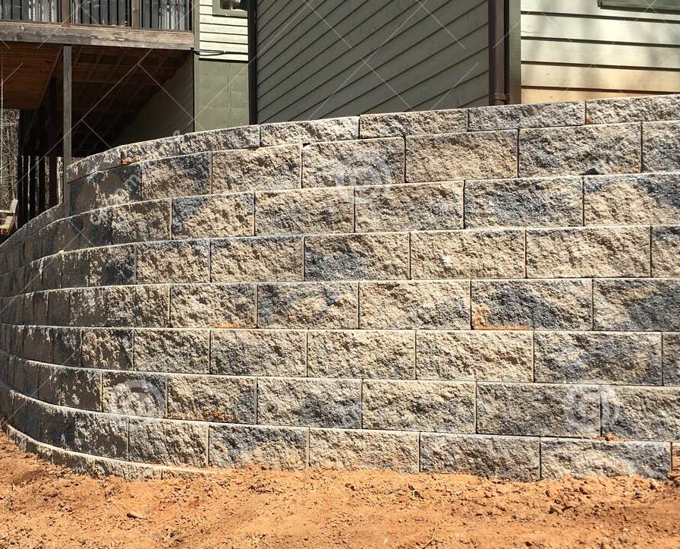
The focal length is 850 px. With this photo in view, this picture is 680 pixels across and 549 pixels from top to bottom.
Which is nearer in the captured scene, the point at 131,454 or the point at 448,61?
the point at 131,454

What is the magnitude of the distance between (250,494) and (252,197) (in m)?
1.74

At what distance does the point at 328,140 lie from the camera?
4980 mm

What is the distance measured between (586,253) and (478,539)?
157 centimetres

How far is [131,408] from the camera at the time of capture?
5.15 m

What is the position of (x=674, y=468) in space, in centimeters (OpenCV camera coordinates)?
(162, 95, 428)

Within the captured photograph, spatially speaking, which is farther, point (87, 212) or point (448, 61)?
point (448, 61)

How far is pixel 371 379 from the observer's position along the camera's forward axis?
4.67 metres

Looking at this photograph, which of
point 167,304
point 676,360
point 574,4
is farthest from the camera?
point 574,4

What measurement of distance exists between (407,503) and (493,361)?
2.85 feet

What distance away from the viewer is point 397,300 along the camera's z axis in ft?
15.5

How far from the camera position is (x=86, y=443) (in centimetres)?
538

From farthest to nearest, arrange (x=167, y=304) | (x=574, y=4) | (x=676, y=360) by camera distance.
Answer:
(x=574, y=4) → (x=167, y=304) → (x=676, y=360)

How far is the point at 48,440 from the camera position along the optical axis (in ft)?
19.2

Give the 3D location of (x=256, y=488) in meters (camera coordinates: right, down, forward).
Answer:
(-0.46, 1.18, 4.61)

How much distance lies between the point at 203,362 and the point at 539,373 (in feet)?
6.24

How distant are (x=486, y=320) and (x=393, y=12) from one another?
4381 mm

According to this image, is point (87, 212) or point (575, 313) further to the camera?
point (87, 212)

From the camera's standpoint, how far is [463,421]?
14.8 ft

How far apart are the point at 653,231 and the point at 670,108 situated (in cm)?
65

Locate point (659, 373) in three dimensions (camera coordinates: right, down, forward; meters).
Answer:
(1.57, 0.50, 4.38)

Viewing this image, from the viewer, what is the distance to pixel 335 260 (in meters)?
4.85

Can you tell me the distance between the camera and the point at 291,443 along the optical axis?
187 inches
